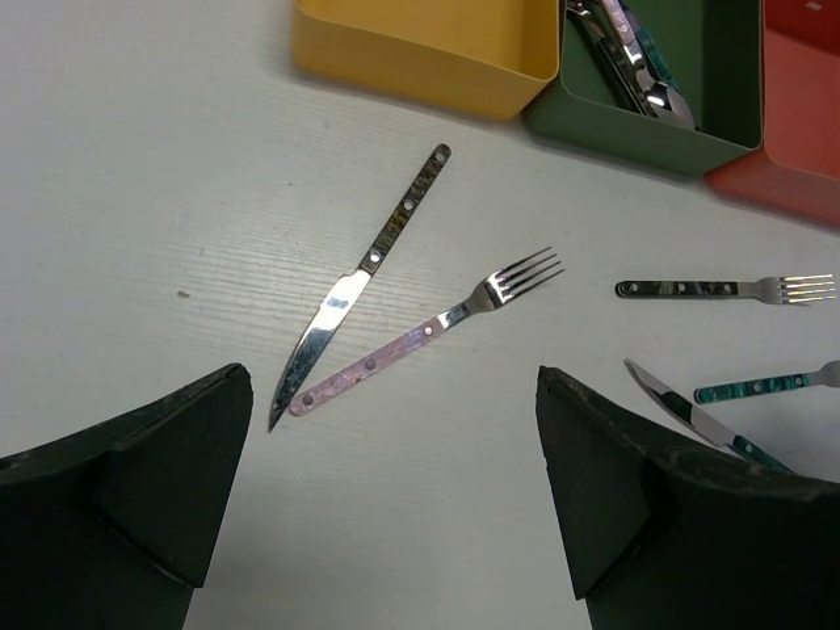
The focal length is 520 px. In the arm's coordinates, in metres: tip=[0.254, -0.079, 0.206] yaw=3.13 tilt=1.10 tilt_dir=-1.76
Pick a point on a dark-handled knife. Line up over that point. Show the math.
Dark-handled knife: pixel (368, 269)
Where the gripper would land: (309, 398)
Gap right in the image ≈ 0.036 m
Gap up in the image ≈ 0.087 m
Image right, in the arm's axes = (cos(yaw), sin(yaw)) = (cos(3.13), sin(3.13)) = (-1.000, 0.012)
Image up, in the arm's axes = (-sin(yaw), cos(yaw)) = (-0.012, -1.000)
Move = gap right × image right + gap up × image up = 0.036 × (-1.000, 0.012) + 0.087 × (-0.012, -1.000) = (-0.037, -0.087) m
Target = tip + move = (0.254, -0.079) + (-0.037, -0.087) = (0.217, -0.166) m
Length of the move = √((-0.037)² + (-0.087)²) = 0.095 m
Lined up before the move (within 0.02 m)? 0.095 ≥ 0.02, so no
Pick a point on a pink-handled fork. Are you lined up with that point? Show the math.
Pink-handled fork: pixel (420, 335)
Where the gripper would land: (309, 398)
Gap right in the image ≈ 0.075 m
Gap up in the image ≈ 0.045 m
Image right, in the arm's axes = (cos(yaw), sin(yaw)) = (cos(3.13), sin(3.13)) = (-1.000, 0.012)
Image up, in the arm's axes = (-sin(yaw), cos(yaw)) = (-0.012, -1.000)
Move = gap right × image right + gap up × image up = 0.075 × (-1.000, 0.012) + 0.045 × (-0.012, -1.000) = (-0.076, -0.044) m
Target = tip + move = (0.254, -0.079) + (-0.076, -0.044) = (0.178, -0.123) m
Length of the move = √((-0.076)² + (-0.044)²) = 0.088 m
Lined up (within 0.02 m)? 0.088 ≥ 0.02, so no
